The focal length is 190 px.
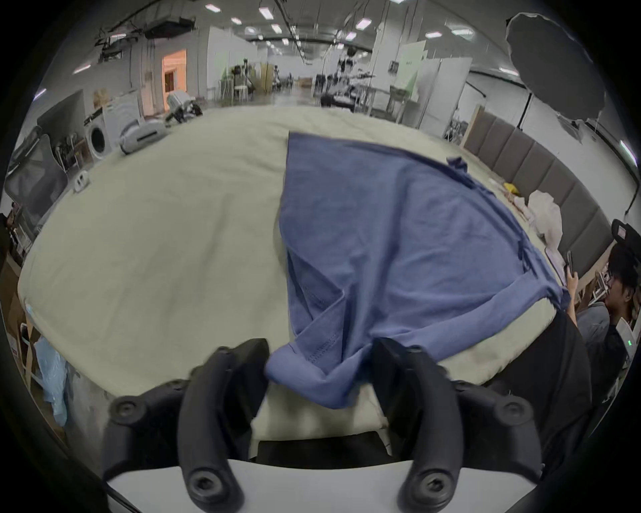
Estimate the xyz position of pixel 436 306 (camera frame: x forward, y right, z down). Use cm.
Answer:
(17.1, 12.2, 5.2)

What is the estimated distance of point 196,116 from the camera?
1.970 feet

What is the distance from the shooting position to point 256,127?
435 mm

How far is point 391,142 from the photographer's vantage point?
20.02 inches

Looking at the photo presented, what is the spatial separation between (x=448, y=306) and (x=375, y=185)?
0.202 meters

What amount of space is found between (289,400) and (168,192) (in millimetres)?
306

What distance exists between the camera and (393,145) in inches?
19.15

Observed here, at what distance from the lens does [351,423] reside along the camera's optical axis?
9.9cm

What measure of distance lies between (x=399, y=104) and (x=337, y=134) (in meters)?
4.222

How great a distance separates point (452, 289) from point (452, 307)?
2.2 centimetres

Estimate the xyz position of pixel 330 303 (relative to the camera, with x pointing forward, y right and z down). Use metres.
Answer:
(0.154, 0.008, 0.038)

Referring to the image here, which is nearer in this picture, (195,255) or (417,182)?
(195,255)

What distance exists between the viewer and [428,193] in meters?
0.301

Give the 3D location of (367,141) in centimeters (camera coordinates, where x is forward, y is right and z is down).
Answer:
(45.7, 12.9, -32.3)

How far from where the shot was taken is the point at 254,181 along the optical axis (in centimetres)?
24.7

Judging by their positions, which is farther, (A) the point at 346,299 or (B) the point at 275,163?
(B) the point at 275,163

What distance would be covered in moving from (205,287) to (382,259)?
166mm

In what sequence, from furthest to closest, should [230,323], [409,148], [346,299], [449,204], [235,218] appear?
[409,148] → [449,204] → [235,218] → [346,299] → [230,323]

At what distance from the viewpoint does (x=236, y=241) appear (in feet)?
0.581

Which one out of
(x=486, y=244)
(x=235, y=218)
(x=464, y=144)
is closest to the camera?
(x=235, y=218)

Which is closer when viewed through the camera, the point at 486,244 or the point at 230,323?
the point at 230,323

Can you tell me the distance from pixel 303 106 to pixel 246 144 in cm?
67.8

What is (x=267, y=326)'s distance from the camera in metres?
0.135
